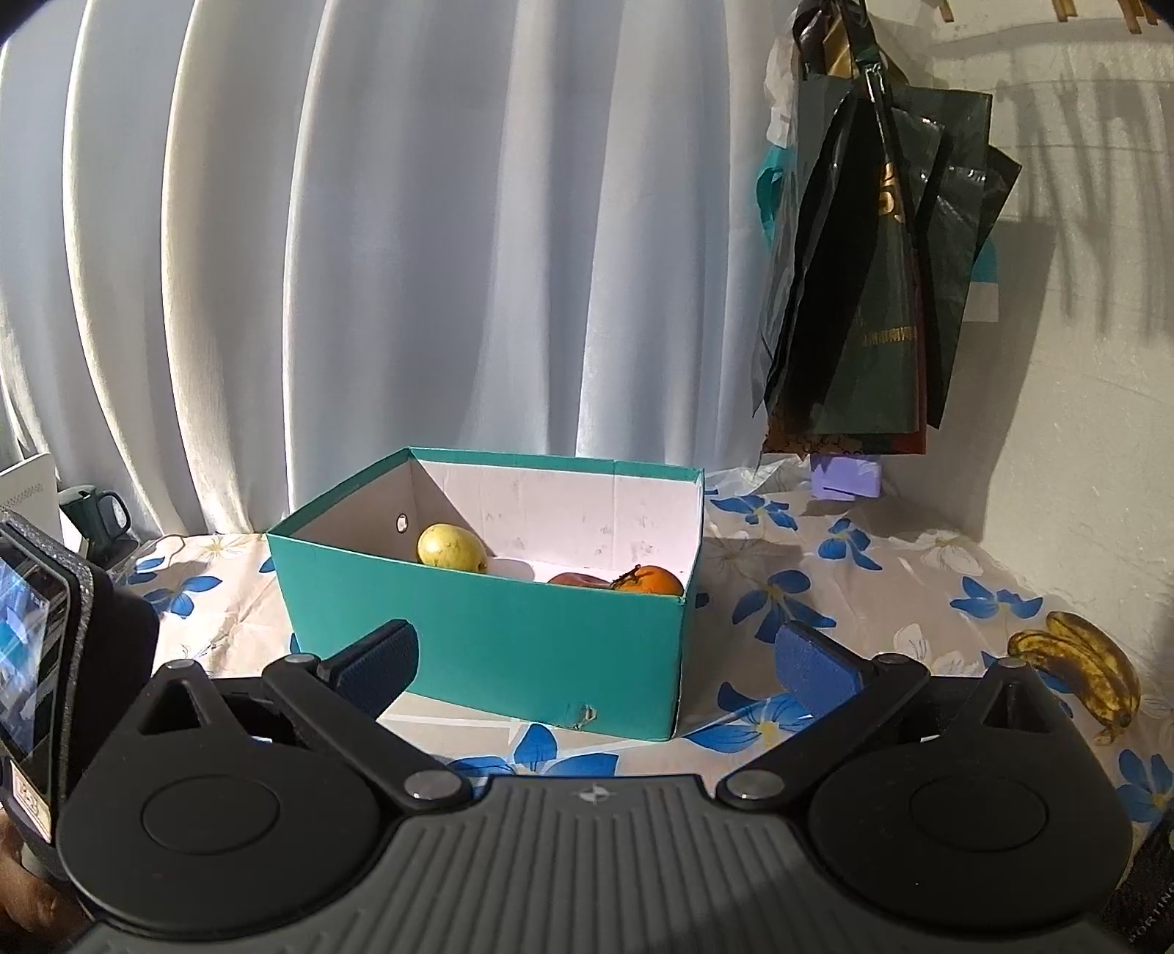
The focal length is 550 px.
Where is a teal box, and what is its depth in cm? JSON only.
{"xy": [515, 643], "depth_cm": 30.5}
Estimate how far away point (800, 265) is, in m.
0.393
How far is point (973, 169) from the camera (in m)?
0.309
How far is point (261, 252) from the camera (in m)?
0.458
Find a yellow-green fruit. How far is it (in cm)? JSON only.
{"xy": [450, 548], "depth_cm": 44.4}
